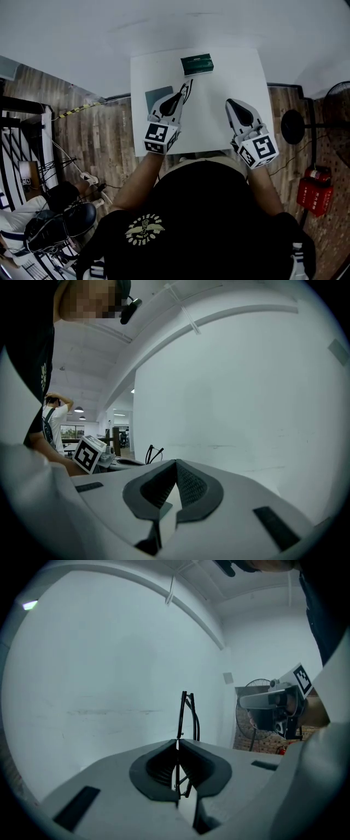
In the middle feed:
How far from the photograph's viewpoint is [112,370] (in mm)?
2453

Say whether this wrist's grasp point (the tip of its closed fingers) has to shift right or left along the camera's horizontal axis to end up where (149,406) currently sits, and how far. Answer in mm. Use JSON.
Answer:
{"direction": "left", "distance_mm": 276}

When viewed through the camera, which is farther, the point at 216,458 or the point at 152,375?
the point at 152,375

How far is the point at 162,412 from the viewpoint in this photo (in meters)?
0.737

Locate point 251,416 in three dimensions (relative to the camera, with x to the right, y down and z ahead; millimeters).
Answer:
(403, -13, 354)

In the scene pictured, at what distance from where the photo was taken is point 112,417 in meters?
3.733

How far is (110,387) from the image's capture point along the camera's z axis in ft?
7.321

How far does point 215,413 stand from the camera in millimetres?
474

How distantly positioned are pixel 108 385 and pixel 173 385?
3.331 m

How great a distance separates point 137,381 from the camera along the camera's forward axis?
108.3 centimetres

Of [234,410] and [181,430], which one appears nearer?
[234,410]

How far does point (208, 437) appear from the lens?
1.603 ft

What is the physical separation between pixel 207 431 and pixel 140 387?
3.211 feet

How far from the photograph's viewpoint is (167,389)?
0.715 metres

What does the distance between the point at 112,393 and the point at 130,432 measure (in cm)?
294.8

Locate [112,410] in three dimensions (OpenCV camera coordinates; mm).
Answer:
(-3337, -472, 3696)

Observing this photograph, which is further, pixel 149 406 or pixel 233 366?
pixel 149 406

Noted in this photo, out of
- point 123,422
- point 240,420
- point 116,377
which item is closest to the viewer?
point 240,420

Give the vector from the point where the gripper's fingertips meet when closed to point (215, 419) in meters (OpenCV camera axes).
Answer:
(0.243, -0.054, 0.366)

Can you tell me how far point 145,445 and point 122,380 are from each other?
1422 mm

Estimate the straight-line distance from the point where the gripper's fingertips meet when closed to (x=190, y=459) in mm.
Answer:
508

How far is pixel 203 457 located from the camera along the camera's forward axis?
1.623 ft

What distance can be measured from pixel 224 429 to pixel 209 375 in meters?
0.365

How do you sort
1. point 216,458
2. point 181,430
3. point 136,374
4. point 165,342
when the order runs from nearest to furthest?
point 216,458
point 181,430
point 165,342
point 136,374

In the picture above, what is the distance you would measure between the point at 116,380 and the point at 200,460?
2.474 m

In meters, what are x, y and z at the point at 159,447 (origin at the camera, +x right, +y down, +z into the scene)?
(-0.160, 0.257, 0.737)

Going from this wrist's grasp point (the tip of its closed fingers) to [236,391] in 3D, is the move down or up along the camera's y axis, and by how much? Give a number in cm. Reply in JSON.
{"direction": "up", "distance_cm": 21.6}
